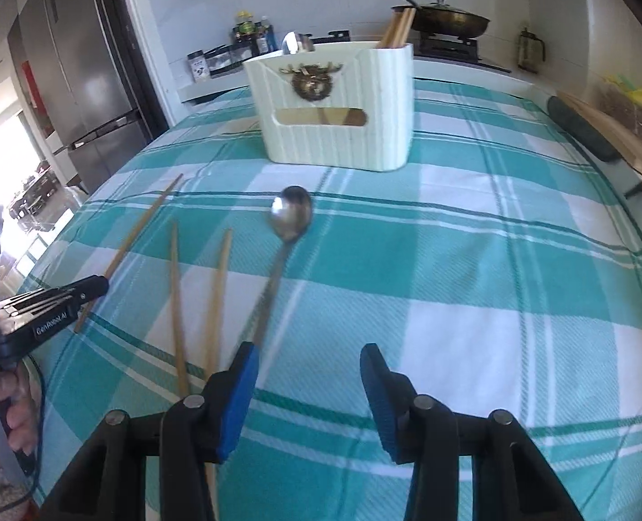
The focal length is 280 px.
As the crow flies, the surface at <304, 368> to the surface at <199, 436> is 0.09 m.
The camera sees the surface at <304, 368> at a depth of 0.14 m.
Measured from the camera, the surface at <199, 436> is 0.06 m away.
